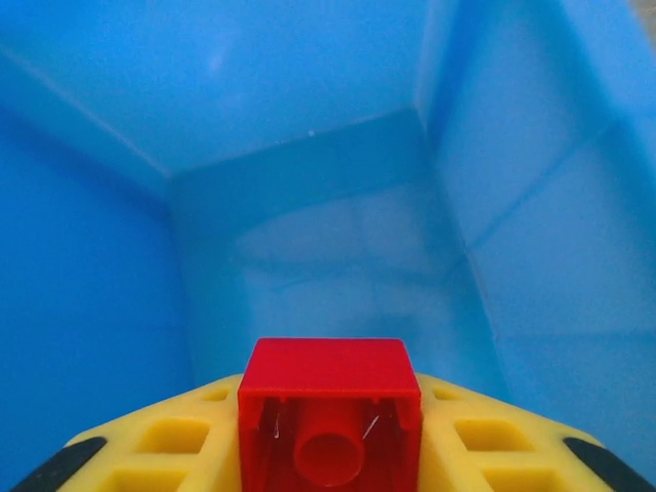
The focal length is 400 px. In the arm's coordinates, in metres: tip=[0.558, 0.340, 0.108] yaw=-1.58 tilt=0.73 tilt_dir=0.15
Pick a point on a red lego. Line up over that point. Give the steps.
Red lego: at (329, 409)
Where the gripper would land: (333, 393)
Gap right in the image ≈ 0.002 m
Gap up in the image ≈ 0.000 m
Image right, in the arm's axes = (cos(yaw), sin(yaw)) = (cos(-1.58), sin(-1.58)) = (-0.009, -1.000)
Image up, in the arm's axes = (-sin(yaw), cos(yaw)) = (1.000, -0.009)
Move = gap right × image right + gap up × image up = 0.002 × (-0.009, -1.000) + 0.000 × (1.000, -0.009) = (0.000, -0.002) m
Target = tip + move = (0.558, 0.340) + (0.000, -0.002) = (0.558, 0.338) m
Distance to move = √(0.000² + (-0.002)²) = 0.002 m
Lined up before moving (within 0.02 m)? 0.002 < 0.02, so yes
